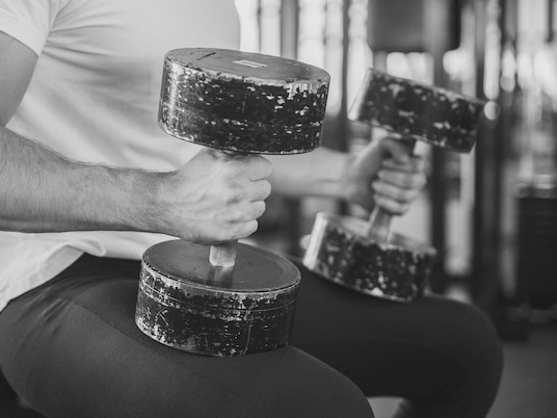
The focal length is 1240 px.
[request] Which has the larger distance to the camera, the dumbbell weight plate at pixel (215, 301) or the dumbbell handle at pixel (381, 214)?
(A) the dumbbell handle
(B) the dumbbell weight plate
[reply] (A)
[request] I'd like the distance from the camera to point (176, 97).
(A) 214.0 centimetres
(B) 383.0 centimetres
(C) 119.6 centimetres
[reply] (C)
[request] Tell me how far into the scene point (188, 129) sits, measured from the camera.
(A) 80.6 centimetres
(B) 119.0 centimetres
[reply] (B)
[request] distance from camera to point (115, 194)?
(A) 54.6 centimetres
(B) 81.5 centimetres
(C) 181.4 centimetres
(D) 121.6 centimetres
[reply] (D)
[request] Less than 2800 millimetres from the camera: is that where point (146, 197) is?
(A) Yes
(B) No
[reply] (A)
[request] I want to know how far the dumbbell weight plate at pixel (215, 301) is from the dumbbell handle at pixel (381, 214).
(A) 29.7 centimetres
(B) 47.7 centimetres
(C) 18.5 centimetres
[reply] (B)
